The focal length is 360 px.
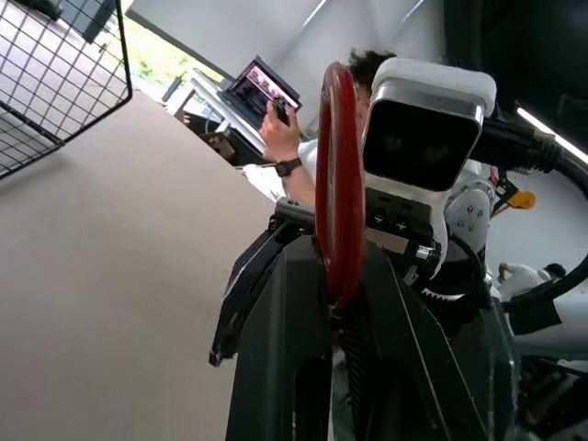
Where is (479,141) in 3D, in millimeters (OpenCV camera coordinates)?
(72, -31, 140)

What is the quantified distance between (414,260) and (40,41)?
515 mm

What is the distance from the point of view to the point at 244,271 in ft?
0.42

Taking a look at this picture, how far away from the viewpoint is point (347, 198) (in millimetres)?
65

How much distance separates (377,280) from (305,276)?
0.045 feet

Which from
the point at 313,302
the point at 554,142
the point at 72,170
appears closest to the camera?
the point at 313,302

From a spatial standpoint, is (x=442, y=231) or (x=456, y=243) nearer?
(x=442, y=231)

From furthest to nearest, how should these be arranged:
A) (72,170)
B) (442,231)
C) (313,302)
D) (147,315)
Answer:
(72,170) → (147,315) → (442,231) → (313,302)

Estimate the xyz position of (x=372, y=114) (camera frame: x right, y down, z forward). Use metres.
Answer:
(0.031, -0.042, 0.141)

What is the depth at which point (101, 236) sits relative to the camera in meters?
0.25

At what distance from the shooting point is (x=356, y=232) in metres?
0.07

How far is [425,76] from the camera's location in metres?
0.13

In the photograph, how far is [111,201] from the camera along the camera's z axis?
0.29m

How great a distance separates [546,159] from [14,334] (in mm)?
233

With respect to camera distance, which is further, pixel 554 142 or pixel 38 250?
pixel 38 250

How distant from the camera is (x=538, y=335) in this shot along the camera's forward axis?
29.2cm

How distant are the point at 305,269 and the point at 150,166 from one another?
0.36m

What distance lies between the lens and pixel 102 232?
258 millimetres

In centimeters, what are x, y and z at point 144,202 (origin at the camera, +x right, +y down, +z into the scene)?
(-13.4, -1.7, 32.7)

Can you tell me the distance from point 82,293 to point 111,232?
2.77 inches

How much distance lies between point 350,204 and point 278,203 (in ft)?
0.33

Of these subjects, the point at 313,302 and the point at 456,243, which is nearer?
the point at 313,302

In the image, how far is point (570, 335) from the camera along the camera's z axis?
28.1 cm
